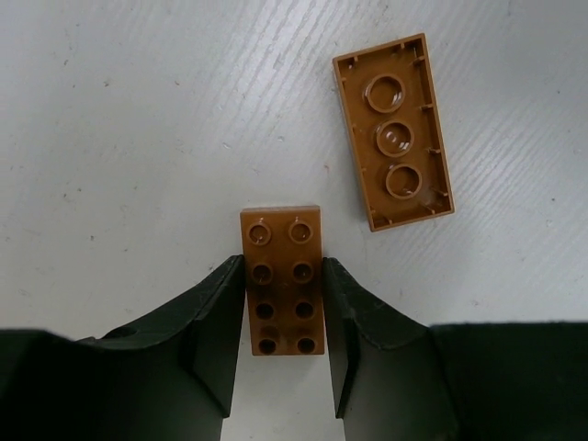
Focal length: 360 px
- distance camera the studs-up brown brick at (282, 231)
Measure in inches. Number only.
= 5.6
- Looking at this photo, what's the depth of the upturned brown brick at (394, 131)? Measure in inches. Number only.
= 5.1
- depth check: the surface at (168, 269) beyond the surface at (406, 62)? (Y/N)
= Y.
- Determine whether the surface at (53, 288) is positioned at a distance of less than 10 inches from the camera. (Y/N)
= Y.
- For this image, determine the depth of the surface at (134, 270). Measure in inches. Number only.
= 6.2
